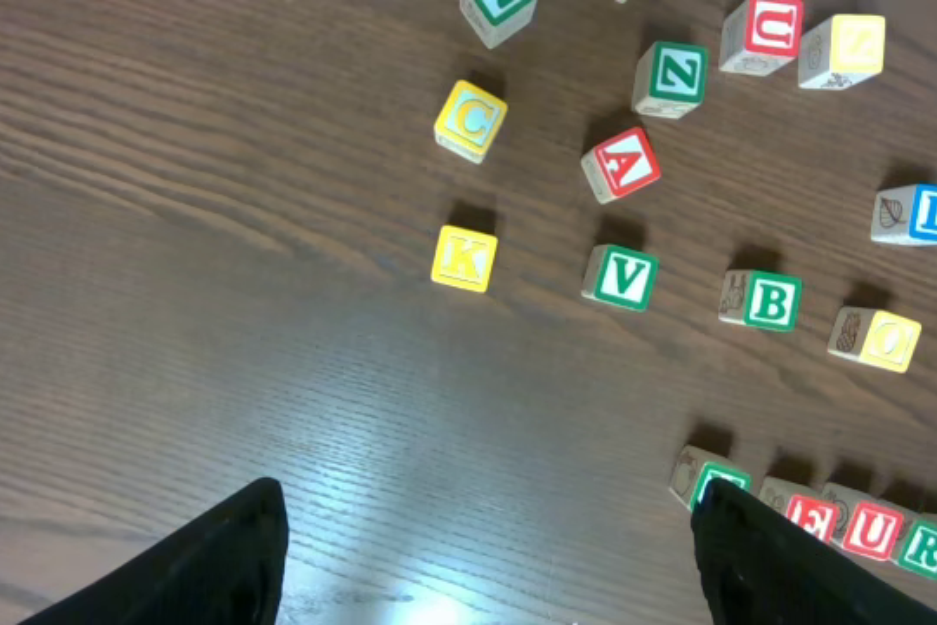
Input: For the fingertips to meet the red-lettered cube @ column 618, row 164, what sideways, vertical and forward/back shift is required, in inches? Format: JSON Positive means right and down and forward.
Output: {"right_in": 2.7, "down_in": -0.5, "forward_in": 9.1}
Input: Need the left-right offset of the small wooden cube @ column 842, row 44 wrt the fingertips. Measure in inches. Format: JSON Count right as positive.
Output: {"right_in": 7.5}
Input: If the end effector wanted to touch the yellow cube @ column 472, row 115, how should it shift along each of its own axes, in inches? Format: JSON Use signs: + is right and down and forward.
Output: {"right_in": -0.3, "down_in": -1.4, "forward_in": 9.3}
Input: Operator check: the yellow block @ column 465, row 245 left or right of TCP? Format: JSON
Output: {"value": "left"}
Input: What's the remaining forward stroke to the small wooden cube @ column 842, row 44, in inches? Format: JSON
Output: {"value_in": 10.3}
Input: Camera-to-yellow block @ column 465, row 245 range, in inches? Format: JSON
Output: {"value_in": 11.6}
